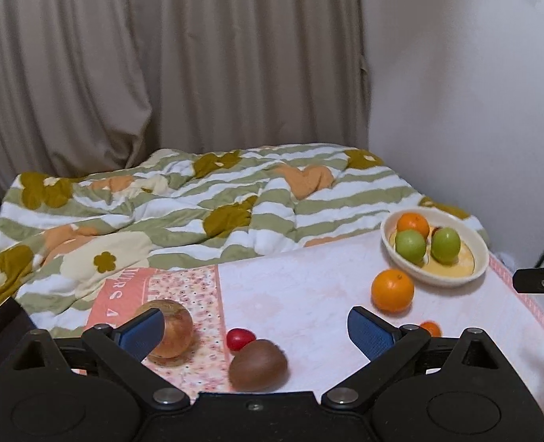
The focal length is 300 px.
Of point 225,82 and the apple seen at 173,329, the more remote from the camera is point 225,82.
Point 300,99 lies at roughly one hundred forty-six centimetres from the camera.
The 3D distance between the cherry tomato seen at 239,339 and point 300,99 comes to one hundred forty centimetres.
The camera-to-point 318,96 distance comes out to one hundred fifty centimetres.
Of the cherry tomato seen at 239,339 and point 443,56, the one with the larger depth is point 443,56.
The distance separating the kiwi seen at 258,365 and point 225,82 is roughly one hundred thirty-six centimetres.
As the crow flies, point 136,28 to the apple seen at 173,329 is one hundred thirty-six centimetres.
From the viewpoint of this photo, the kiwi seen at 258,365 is twenty-seven centimetres away.
